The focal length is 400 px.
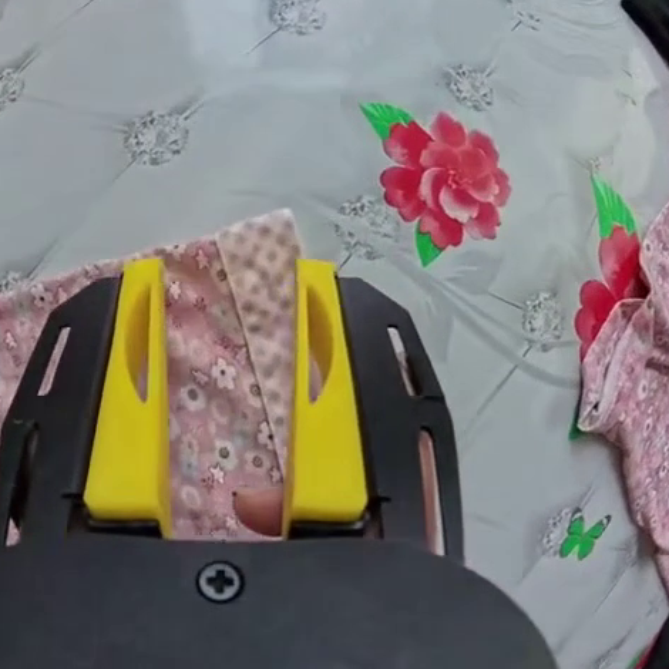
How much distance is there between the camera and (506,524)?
0.770 feet

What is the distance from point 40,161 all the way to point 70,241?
5.5 centimetres

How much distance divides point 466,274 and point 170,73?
0.671 ft

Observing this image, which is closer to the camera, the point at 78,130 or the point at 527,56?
the point at 78,130

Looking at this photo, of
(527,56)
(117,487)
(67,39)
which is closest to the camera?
(117,487)

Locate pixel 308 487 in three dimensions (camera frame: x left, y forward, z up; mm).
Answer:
(3, 68, -26)

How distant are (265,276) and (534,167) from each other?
0.624ft

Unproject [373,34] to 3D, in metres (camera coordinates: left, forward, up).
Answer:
(-0.038, 0.213, 0.185)

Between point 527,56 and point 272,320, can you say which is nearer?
point 272,320

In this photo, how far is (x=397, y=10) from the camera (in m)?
0.22

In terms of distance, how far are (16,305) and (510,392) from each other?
11.12 inches

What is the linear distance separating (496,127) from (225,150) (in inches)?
6.82

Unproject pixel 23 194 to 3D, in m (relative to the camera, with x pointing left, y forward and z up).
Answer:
(0.169, 0.164, 0.076)

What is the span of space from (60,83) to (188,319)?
0.17 metres

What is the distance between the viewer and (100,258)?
176 mm

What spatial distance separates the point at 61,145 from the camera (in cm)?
16.8

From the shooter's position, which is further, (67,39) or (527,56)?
(527,56)

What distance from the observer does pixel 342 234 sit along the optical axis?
0.21 metres

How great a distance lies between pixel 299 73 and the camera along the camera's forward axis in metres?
0.20

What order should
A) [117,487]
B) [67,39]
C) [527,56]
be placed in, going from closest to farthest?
[117,487]
[67,39]
[527,56]

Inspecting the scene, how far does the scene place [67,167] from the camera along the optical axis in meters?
0.17

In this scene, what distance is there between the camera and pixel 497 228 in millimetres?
230

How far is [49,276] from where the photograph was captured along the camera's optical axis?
169 millimetres
